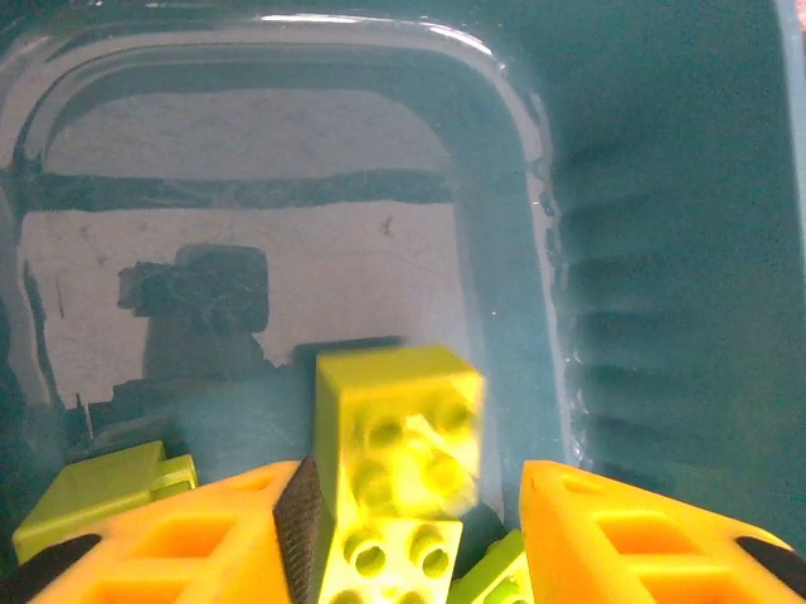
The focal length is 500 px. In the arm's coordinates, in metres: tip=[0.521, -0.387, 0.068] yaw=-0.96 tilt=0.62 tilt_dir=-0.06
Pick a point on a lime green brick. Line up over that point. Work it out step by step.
Lime green brick: at (397, 441)
Going straight down, the gripper lands at: (389, 468)
Gap right in the picture ≈ 0.001 m
Gap up in the picture ≈ 0.005 m
Picture right, in the arm's axes = (cos(yaw), sin(yaw)) = (cos(-0.96), sin(-0.96)) = (0.574, -0.819)
Picture up, in the arm's axes = (-sin(yaw), cos(yaw)) = (0.819, 0.574)
Move = gap right × picture right + gap up × picture up = 0.001 × (0.574, -0.819) + 0.005 × (0.819, 0.574) = (0.005, 0.002) m
Goal = tip + move = (0.521, -0.387) + (0.005, 0.002) = (0.526, -0.385) m
Length of the move = √(0.005² + 0.002²) = 0.005 m
Lined up to begin with (within 0.02 m)? 0.005 < 0.02, so yes
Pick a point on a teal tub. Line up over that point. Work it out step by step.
Teal tub: at (655, 252)
Going straight down, the gripper lands at: (389, 468)
Gap right in the picture ≈ 0.065 m
Gap up in the picture ≈ 0.048 m
Picture right, in the arm's axes = (cos(yaw), sin(yaw)) = (cos(-0.96), sin(-0.96)) = (0.574, -0.819)
Picture up, in the arm's axes = (-sin(yaw), cos(yaw)) = (0.819, 0.574)
Move = gap right × picture right + gap up × picture up = 0.065 × (0.574, -0.819) + 0.048 × (0.819, 0.574) = (0.077, -0.026) m
Goal = tip + move = (0.521, -0.387) + (0.077, -0.026) = (0.598, -0.413) m
Length of the move = √(0.077² + (-0.026)²) = 0.081 m
Lined up to begin with (within 0.02 m)? 0.081 ≥ 0.02, so no
